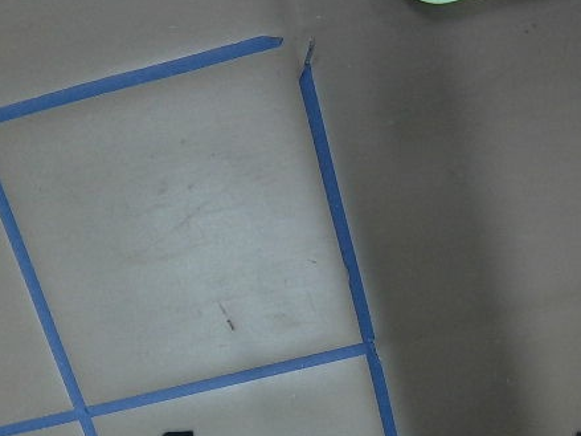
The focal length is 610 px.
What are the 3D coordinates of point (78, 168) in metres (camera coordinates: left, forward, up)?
(0.154, 0.457, 0.035)

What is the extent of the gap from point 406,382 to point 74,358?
0.263 metres

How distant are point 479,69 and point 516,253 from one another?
0.451ft

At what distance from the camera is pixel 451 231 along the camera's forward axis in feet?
1.483

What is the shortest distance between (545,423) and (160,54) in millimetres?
409

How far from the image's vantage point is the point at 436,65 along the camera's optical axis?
42.9 cm

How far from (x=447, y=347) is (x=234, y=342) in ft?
0.547

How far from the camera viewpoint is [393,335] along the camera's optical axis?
471 mm

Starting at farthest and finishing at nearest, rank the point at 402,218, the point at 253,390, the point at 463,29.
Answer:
the point at 253,390 → the point at 402,218 → the point at 463,29

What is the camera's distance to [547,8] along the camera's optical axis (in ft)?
1.369

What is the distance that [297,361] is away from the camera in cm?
47.9

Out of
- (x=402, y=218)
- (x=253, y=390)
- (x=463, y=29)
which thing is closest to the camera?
(x=463, y=29)

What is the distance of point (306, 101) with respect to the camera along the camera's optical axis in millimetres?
439

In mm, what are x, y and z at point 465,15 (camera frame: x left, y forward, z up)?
(-119, 422, 138)

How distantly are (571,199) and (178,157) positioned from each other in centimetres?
28.8

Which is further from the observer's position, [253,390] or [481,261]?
[253,390]

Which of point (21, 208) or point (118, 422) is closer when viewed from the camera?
point (21, 208)

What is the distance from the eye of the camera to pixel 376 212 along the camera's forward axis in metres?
0.452

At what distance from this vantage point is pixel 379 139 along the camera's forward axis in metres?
0.441

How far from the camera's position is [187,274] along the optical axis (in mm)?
469

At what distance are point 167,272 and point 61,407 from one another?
0.147 m

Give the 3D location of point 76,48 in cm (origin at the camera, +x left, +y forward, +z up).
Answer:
(14.8, 44.0, 11.7)
